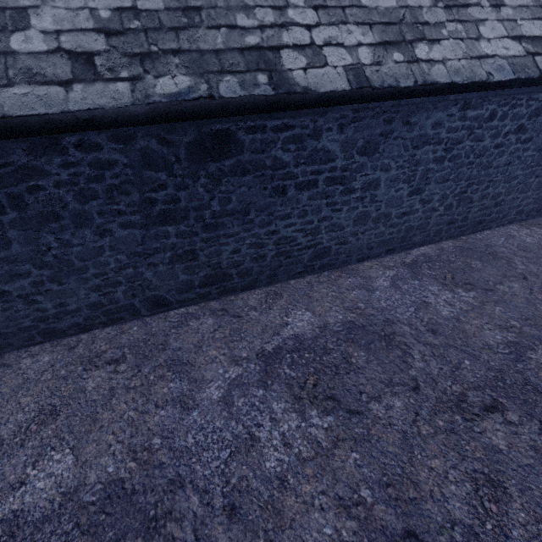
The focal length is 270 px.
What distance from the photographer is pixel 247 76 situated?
3027 millimetres

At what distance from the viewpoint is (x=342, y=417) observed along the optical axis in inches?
119

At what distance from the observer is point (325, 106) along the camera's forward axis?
3.30 meters

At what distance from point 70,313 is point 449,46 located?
258 inches

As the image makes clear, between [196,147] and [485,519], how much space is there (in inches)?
182

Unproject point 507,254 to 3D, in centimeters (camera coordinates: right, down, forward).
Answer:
(464, -32, 532)

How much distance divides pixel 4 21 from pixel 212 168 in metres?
2.30

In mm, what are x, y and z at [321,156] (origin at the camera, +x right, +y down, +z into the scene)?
(710, -1616, 3816)

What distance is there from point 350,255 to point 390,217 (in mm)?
979

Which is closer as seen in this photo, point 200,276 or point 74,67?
point 74,67

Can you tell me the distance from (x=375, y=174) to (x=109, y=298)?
14.7ft

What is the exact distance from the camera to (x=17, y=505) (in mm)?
2541

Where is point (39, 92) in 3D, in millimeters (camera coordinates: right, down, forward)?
(-2180, -1678, 2551)

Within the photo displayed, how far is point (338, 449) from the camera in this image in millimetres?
2787

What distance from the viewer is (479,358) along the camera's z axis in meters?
3.54

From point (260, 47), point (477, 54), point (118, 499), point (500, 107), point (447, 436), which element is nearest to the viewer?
point (118, 499)

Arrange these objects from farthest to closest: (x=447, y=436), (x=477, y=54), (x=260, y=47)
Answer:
(x=477, y=54) > (x=260, y=47) > (x=447, y=436)

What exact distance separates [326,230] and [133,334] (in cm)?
349

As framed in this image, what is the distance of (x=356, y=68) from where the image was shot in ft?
11.0

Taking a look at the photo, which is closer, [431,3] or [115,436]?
[115,436]

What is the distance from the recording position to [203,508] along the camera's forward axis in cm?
246

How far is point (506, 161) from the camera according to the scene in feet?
16.6

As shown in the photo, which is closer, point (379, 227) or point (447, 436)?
point (447, 436)
